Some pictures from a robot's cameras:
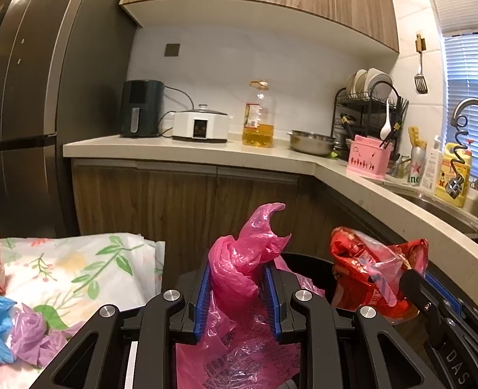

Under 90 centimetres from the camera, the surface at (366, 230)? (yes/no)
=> Yes.
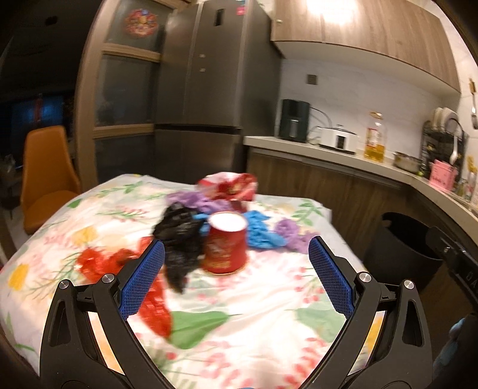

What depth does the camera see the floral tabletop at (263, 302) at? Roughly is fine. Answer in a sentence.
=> I'd estimate 21 centimetres.
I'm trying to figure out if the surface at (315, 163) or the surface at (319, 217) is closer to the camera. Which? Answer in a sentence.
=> The surface at (319, 217) sits closer.
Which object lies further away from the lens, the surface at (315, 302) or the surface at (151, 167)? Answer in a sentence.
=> The surface at (151, 167), it's more distant.
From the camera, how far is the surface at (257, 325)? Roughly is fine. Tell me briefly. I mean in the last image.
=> Close to 18 centimetres.
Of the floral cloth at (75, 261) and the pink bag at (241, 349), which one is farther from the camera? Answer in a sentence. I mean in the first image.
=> I think the floral cloth.
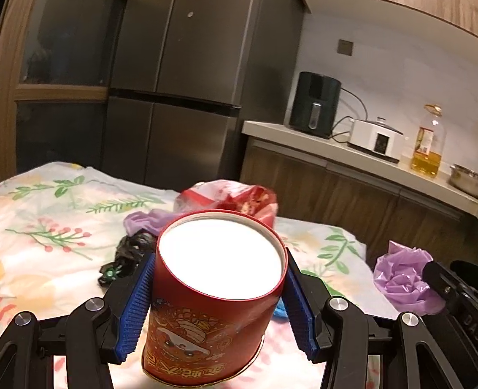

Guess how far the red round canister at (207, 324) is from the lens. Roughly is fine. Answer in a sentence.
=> It's 8 centimetres away.
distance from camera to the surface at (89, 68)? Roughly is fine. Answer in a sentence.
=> It's about 104 centimetres away.
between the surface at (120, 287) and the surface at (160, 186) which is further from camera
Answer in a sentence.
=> The farther one is the surface at (160, 186).
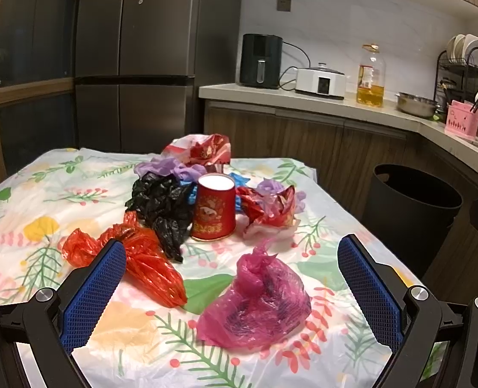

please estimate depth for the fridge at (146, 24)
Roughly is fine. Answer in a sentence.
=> The fridge at (146, 24) sits about 88 centimetres away.
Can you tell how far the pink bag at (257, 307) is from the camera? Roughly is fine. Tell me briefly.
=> Depth: 25 centimetres.
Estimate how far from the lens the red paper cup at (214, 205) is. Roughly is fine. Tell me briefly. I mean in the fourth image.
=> Somewhere near 35 centimetres.
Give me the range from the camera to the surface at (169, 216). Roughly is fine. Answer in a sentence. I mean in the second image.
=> The depth is 26 centimetres.
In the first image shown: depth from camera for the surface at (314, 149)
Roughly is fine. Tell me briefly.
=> 105 centimetres.
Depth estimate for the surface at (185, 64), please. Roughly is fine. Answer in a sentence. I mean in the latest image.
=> That's 92 centimetres.
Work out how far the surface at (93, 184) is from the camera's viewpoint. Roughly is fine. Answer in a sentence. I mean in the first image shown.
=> That's 71 centimetres.
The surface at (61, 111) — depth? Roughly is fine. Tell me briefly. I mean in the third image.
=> Roughly 96 centimetres from the viewpoint.
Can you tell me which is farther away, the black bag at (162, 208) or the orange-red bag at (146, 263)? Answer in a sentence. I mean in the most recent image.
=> It would be the black bag.
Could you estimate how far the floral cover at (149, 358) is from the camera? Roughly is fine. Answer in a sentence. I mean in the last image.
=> The floral cover at (149, 358) sits about 20 centimetres away.
